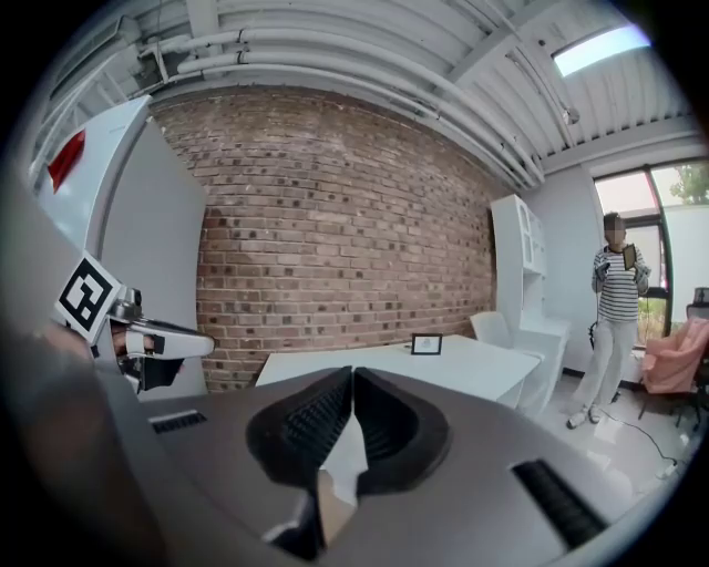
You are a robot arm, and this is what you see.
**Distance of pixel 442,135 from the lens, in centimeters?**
Around 122 cm

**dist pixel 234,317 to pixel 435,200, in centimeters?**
Around 147 cm

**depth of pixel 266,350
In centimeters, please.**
Around 73 cm

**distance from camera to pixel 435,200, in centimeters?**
Around 111 cm

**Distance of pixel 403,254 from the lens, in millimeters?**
Around 1002 mm

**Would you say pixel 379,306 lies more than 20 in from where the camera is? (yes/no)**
Yes

